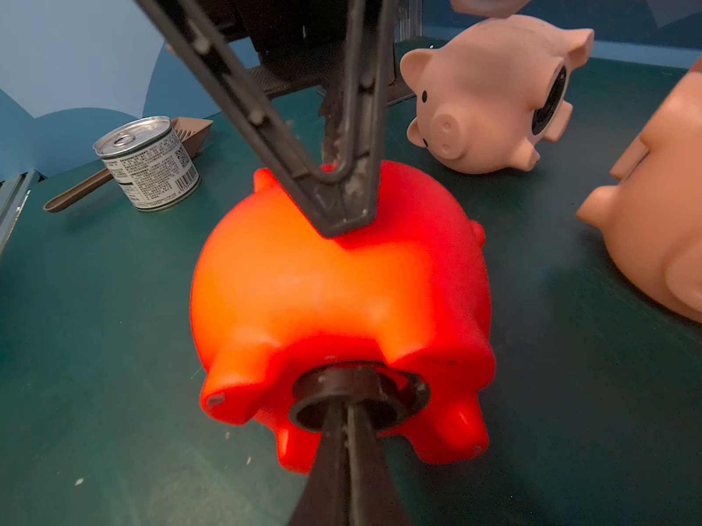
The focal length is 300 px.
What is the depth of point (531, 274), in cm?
18.5
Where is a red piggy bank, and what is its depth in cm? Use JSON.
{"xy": [301, 300], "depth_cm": 8.0}
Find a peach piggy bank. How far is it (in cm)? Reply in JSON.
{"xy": [488, 84], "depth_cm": 21.0}
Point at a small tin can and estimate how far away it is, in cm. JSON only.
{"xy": [142, 152], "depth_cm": 28.4}
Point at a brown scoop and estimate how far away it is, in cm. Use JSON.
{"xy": [66, 198], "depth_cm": 32.5}
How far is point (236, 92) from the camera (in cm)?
6.3
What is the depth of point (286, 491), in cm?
12.9
